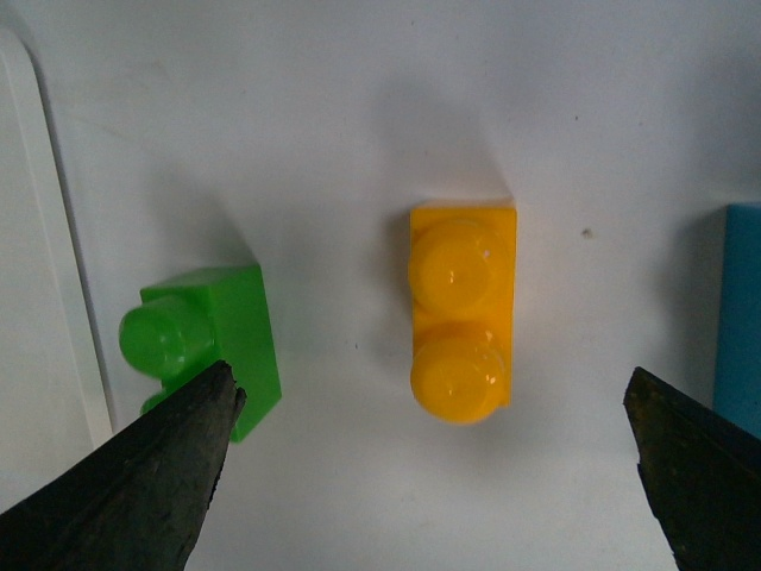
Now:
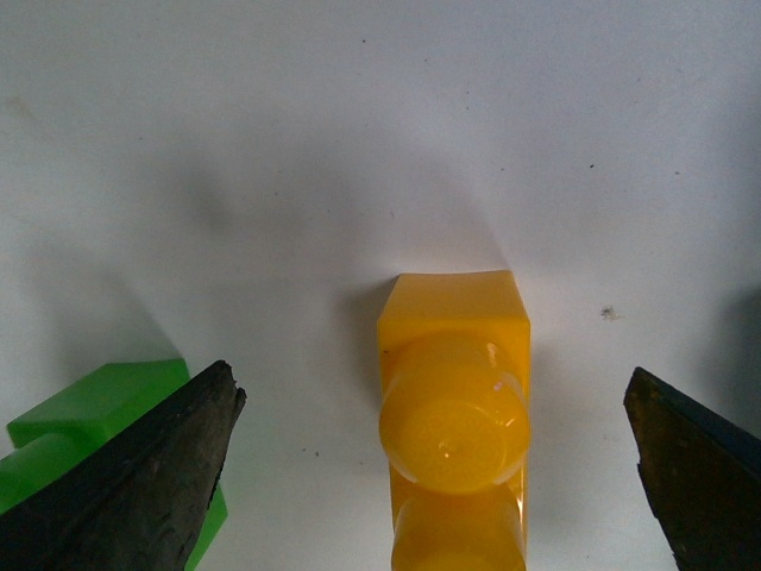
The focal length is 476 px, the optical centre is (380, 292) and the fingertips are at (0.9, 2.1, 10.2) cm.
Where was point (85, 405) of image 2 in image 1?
[192, 282]
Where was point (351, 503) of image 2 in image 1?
[381, 390]
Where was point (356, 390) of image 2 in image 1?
[391, 293]
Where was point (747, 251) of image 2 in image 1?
[693, 186]
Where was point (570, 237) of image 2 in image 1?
[558, 172]
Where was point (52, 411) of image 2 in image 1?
[169, 284]
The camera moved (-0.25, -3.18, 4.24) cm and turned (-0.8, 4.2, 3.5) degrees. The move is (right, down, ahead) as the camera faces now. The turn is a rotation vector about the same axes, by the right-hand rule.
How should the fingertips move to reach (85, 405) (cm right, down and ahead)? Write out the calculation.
In image 1: (192, 282)
Lens distortion: small
With the camera's turn undone = (192, 282) rotated by (0.8, -4.2, -3.5) degrees = (150, 288)
Parallax in y = 288 - 405 = -117 px
Pixels from centre = 288 - 292 = -4 px
Depth = (focal length * move down - pixels from centre * move ahead) / parallax = (476 * (-3.18) - (-4) * 4.24) / (-117) = (-1513.68 - (-16.96)) / (-117) = -1496.72 / (-117) = 12.8 cm
Right of the camera = (x - centre x) * depth / focal length = (85 - 380) * 12.8 / 476 = -7.9 cm
Down from the camera = (y - centre y) * depth / focal length = (405 - 292) * 12.8 / 476 = 3.0 cm
Offset = (right, down, depth) - fingertips = (-7.9, 3.0, 12.8) - (0.9, 2.1, 10.2) = (-8.8, 0.9, 2.6) cm
Would the fingertips close on that exact spot? no
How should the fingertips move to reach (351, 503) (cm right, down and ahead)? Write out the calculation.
In image 1: (381, 390)
Lens distortion: small
With the camera's turn undone = (381, 390) rotated by (0.8, -4.2, -3.5) degrees = (352, 384)
Parallax in y = 384 - 503 = -119 px
Pixels from centre = 384 - 292 = 92 px
Depth = (focal length * move down - pixels from centre * move ahead) / parallax = (476 * (-3.18) - 92 * 4.24) / (-119) = (-1513.68 - 390.08) / (-119) = -1903.76 / (-119) = 16.0 cm
Right of the camera = (x - centre x) * depth / focal length = (351 - 380) * 16.0 / 476 = -1.0 cm
Down from the camera = (y - centre y) * depth / focal length = (503 - 292) * 16.0 / 476 = 7.1 cm
Offset = (right, down, depth) - fingertips = (-1.0, 7.1, 16.0) - (0.9, 2.1, 10.2) = (-1.9, 5.0, 5.8) cm
Would the fingertips close on that exact spot? no
